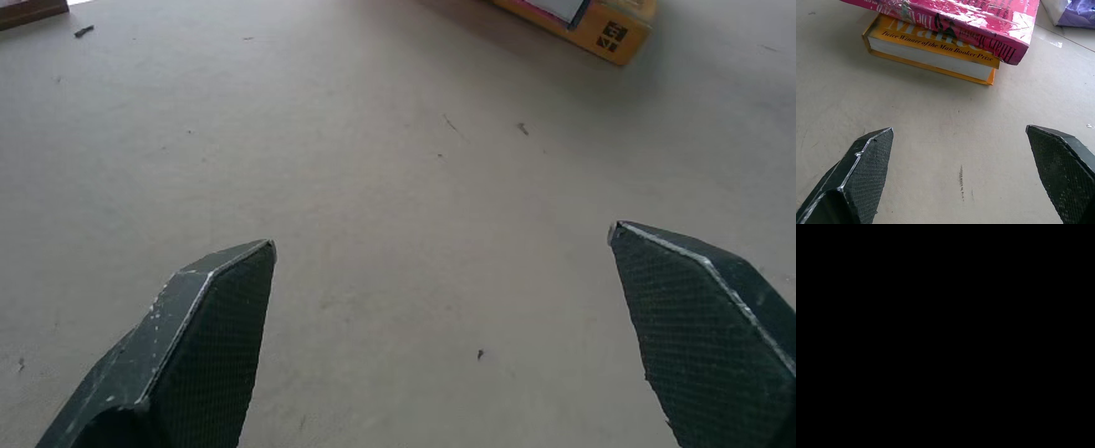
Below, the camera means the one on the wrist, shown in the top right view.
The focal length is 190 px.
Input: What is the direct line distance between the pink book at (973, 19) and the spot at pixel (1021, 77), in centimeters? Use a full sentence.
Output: In the real scene, the pink book at (973, 19) and the spot at pixel (1021, 77) are separated by 9 cm, point to point.
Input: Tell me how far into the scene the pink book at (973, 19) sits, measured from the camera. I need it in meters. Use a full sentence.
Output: Seen from the camera, the pink book at (973, 19) lies at a depth of 0.19 m.
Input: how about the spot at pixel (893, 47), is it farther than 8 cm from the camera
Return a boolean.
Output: True
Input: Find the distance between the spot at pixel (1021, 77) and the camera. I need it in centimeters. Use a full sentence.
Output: Along the camera's viewing axis, the spot at pixel (1021, 77) is 23 cm out.
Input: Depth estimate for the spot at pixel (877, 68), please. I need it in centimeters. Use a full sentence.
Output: The camera sees the spot at pixel (877, 68) at a depth of 21 cm.
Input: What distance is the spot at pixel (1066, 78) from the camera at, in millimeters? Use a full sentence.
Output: The spot at pixel (1066, 78) is at a depth of 234 mm.
